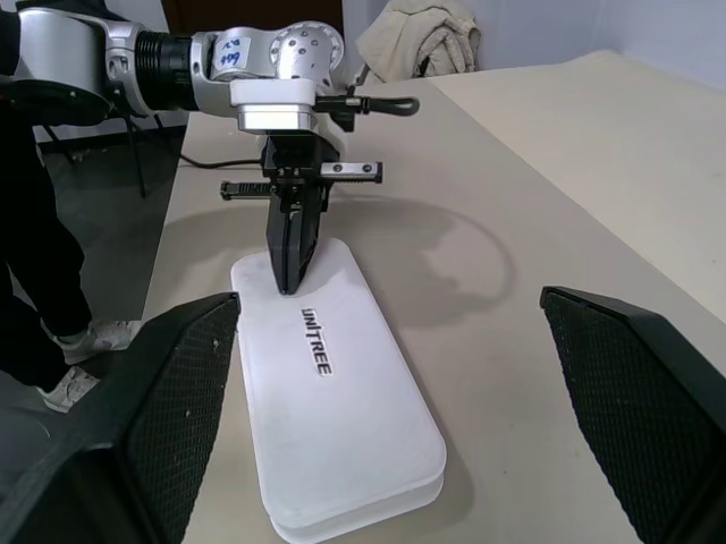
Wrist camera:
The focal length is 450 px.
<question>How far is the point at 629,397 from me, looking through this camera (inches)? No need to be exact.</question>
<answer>3</answer>
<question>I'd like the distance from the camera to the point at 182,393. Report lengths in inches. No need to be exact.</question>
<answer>3</answer>
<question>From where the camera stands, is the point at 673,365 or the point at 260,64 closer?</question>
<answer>point at 673,365</answer>
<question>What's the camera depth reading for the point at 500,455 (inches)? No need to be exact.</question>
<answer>9</answer>
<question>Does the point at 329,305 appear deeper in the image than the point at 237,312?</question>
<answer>yep</answer>
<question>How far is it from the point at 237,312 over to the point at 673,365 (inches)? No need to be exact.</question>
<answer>3</answer>
